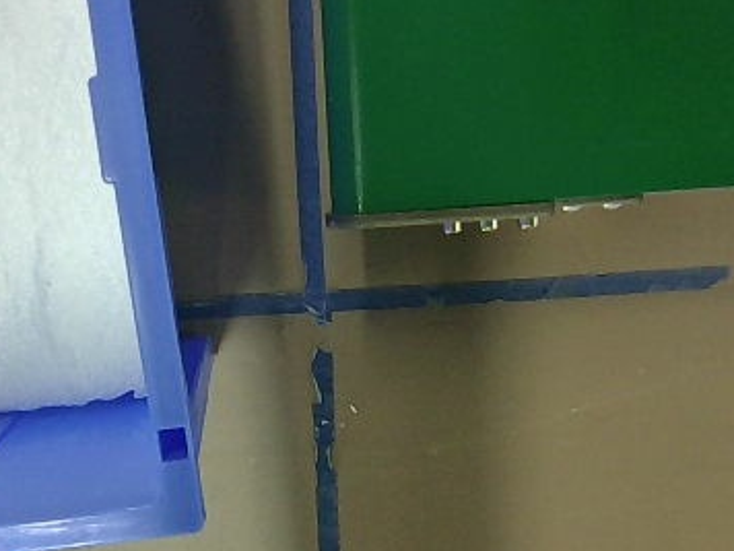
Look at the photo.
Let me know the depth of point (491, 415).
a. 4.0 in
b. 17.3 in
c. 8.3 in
b
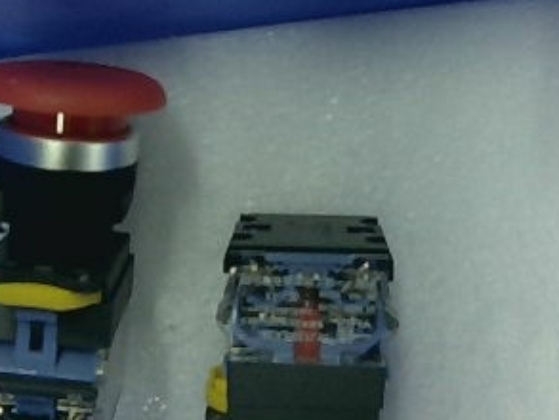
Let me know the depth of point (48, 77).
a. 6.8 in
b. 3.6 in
a
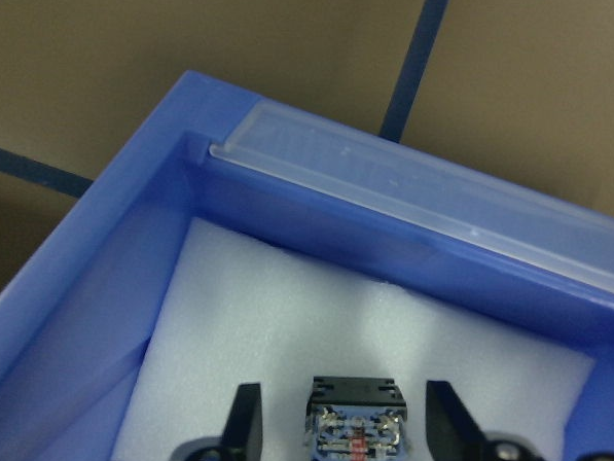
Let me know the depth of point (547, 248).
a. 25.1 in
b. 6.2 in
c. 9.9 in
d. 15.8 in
b
